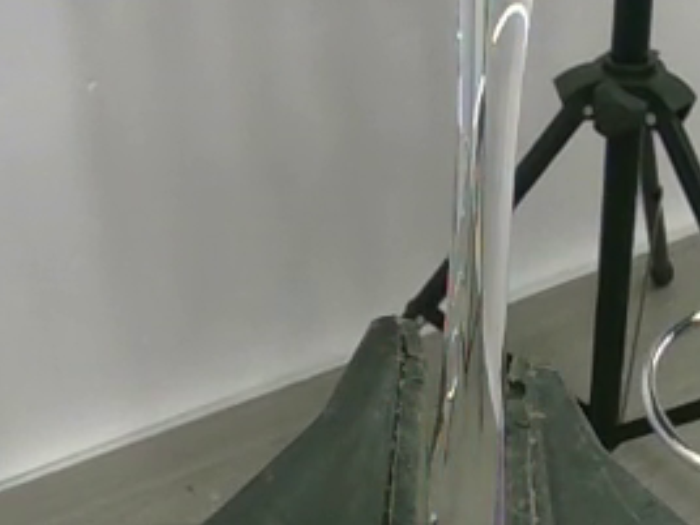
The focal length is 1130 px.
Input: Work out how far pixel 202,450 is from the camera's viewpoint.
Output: 29.2 inches.
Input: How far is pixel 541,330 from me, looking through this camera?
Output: 32.0 inches.
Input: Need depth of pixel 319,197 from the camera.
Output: 29.8 inches.
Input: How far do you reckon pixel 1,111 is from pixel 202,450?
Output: 9.7 inches.
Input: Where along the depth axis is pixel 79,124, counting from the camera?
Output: 26.0 inches.
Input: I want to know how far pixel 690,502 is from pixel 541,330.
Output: 7.5 inches.
